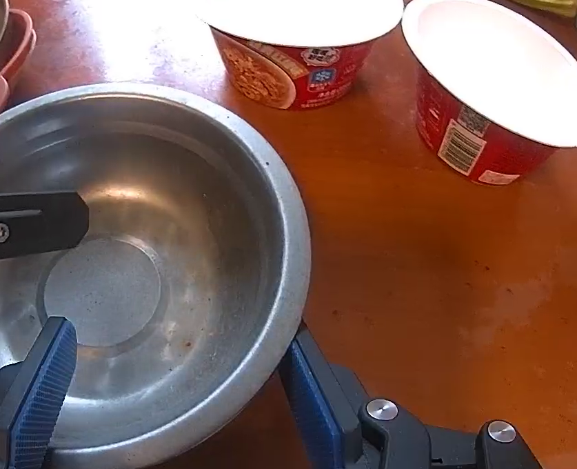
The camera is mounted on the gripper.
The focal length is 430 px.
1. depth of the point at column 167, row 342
5.8 inches
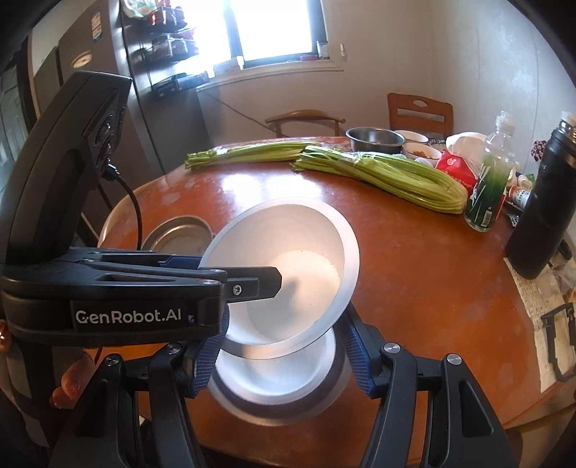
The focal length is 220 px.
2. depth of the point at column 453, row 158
13.8 inches
